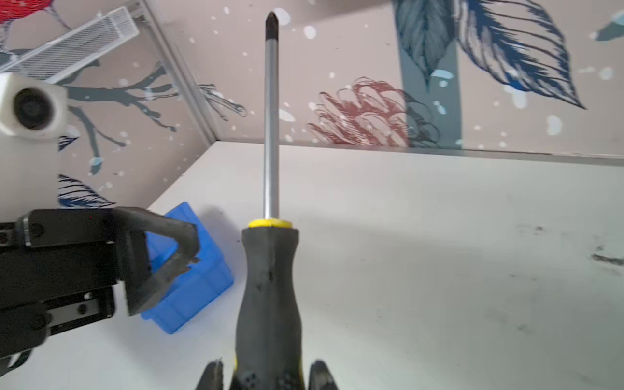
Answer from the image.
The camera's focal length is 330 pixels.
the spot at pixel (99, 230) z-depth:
0.19 m.
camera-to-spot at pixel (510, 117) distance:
0.52 m.
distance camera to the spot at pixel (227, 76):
0.76 m.
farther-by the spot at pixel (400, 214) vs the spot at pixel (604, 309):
0.15 m.
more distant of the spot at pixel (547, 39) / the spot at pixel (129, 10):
The spot at pixel (129, 10).
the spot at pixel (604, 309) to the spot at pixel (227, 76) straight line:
0.73 m.
